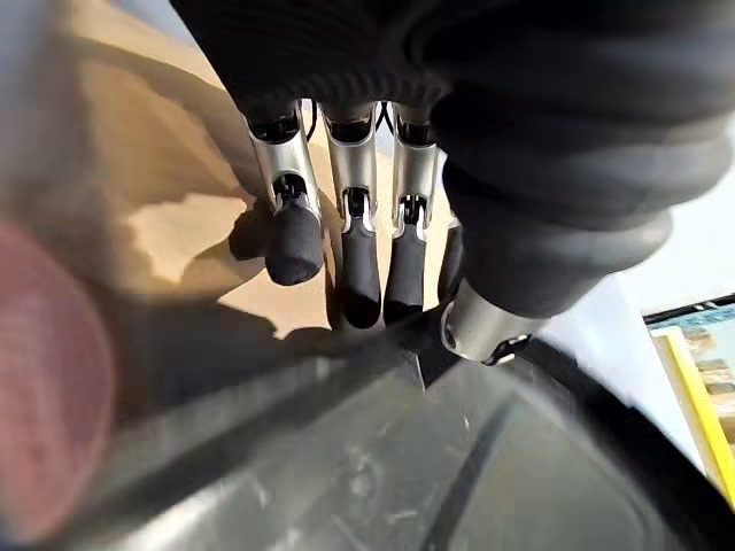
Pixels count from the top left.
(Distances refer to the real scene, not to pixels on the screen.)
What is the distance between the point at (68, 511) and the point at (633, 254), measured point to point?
0.141 m

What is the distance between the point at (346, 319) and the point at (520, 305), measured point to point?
0.090 m

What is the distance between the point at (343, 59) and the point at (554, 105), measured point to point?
0.042 m

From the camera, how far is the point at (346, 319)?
0.157 m

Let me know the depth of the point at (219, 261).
0.137 m

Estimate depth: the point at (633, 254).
0.062 m

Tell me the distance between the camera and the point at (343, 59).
0.070 m

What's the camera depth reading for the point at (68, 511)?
0.092 m

